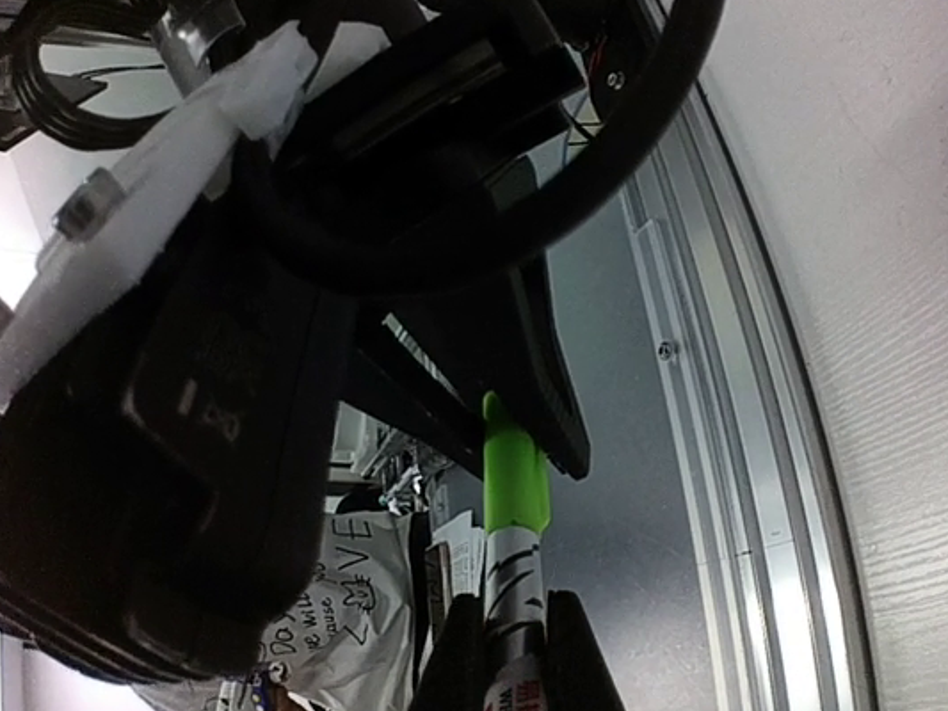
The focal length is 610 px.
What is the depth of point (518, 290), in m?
0.11
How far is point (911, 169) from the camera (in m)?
0.22
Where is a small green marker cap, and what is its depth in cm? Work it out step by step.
Pixel: (518, 500)
Opposite edges: (484, 463), (546, 463)
Size in pixels = 546 - 484 = 62 px
Real size: about 1.3 cm
Depth = focal length * real size / size in pixels = 610 * 1.3 / 62 = 12.8 cm
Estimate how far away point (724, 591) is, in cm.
27.7
